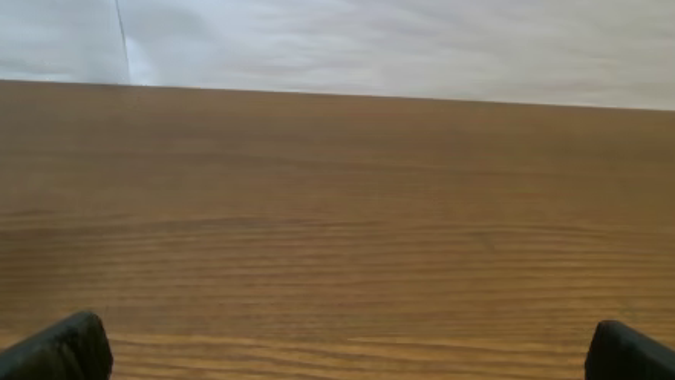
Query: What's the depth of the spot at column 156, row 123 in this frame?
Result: Close to 537 millimeters.
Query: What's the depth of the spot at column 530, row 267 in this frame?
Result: Close to 373 millimeters.
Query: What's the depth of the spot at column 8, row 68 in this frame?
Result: Close to 607 millimeters.
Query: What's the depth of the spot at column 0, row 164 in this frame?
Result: Close to 454 millimeters.
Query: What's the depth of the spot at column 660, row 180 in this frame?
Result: Close to 492 millimeters.
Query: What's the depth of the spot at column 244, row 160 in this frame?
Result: Close to 482 millimeters.
